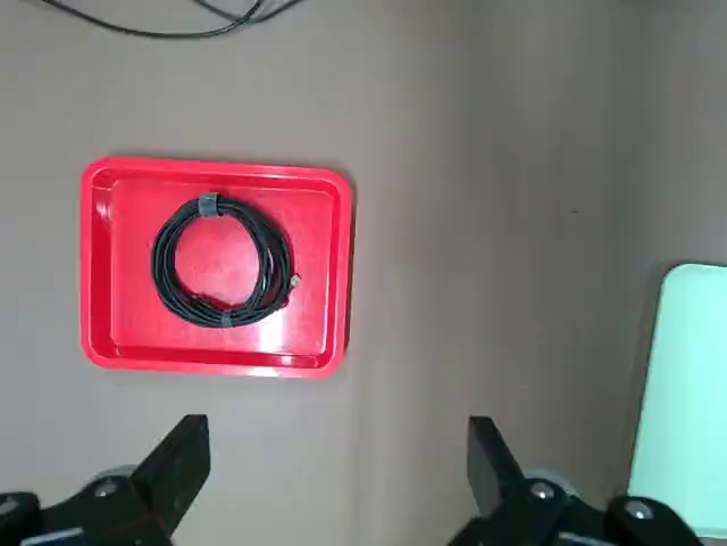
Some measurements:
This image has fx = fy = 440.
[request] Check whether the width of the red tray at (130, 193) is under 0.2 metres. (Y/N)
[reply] N.
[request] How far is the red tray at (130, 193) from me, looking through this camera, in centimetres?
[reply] 57.4 centimetres.
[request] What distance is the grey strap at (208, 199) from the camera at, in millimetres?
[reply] 546 millimetres.
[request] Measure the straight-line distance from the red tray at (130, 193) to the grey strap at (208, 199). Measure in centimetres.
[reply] 11.8 centimetres.
